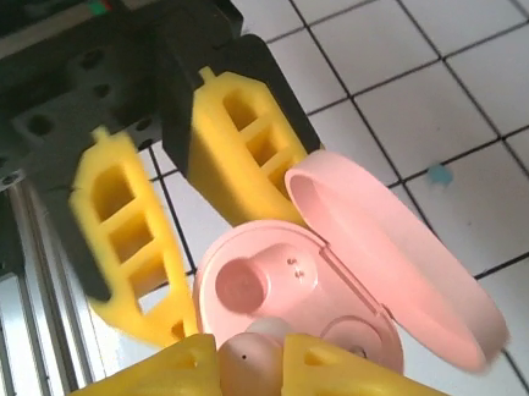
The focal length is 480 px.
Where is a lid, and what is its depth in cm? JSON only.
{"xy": [397, 260], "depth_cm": 10.1}
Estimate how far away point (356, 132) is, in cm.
45.5
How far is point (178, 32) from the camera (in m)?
0.125
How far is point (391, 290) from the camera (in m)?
0.115
